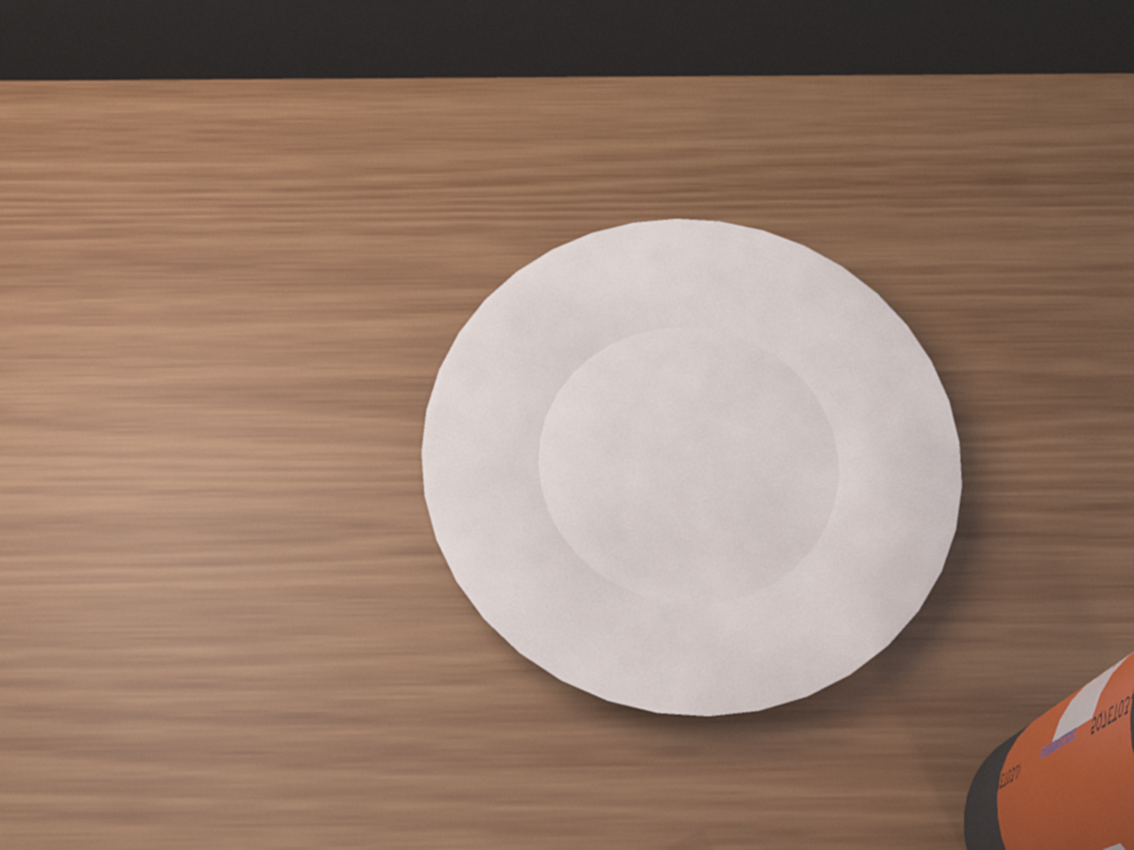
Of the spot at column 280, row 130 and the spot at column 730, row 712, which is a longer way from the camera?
spot at column 280, row 130
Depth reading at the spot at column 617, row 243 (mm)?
545
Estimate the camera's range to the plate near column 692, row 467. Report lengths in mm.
517
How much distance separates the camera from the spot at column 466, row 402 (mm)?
518
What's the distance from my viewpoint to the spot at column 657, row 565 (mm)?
501
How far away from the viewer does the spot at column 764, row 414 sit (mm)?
526
